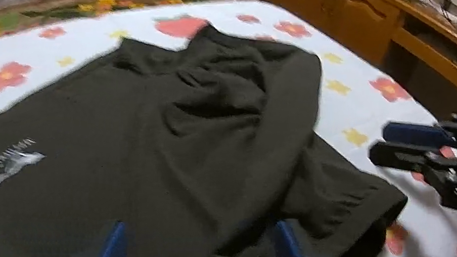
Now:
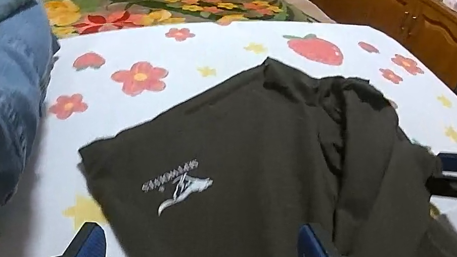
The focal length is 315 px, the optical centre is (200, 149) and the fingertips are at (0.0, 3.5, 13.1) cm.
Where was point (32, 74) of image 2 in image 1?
out of view
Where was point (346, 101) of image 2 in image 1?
[200, 66]
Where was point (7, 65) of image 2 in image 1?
out of view
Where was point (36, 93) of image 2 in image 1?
out of view
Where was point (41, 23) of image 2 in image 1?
out of view
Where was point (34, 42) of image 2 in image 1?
out of view
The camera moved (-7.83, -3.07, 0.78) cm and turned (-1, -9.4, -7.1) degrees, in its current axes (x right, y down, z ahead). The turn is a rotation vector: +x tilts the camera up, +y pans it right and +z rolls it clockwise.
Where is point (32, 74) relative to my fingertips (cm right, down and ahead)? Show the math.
In image 1: out of view, so can't triangulate
Estimated depth ≈ 13.5 cm
Right of the camera ≈ -8.2 cm
Down from the camera ≈ -3.7 cm
From the fingertips = (right, down, depth) - fingertips = (-8.2, -3.7, 13.5) - (0.0, 3.5, 13.1) = (-8.2, -7.2, 0.4) cm
Between the fingers? no
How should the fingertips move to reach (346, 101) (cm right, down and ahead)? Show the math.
In image 1: (200, 66)
Lens distortion: too large to triangulate
Estimated depth ≈ 24.0 cm
Right of the camera ≈ 12.1 cm
Down from the camera ≈ -4.0 cm
From the fingertips = (right, down, depth) - fingertips = (12.1, -4.0, 24.0) - (0.0, 3.5, 13.1) = (12.1, -7.5, 10.9) cm
Between the fingers? no
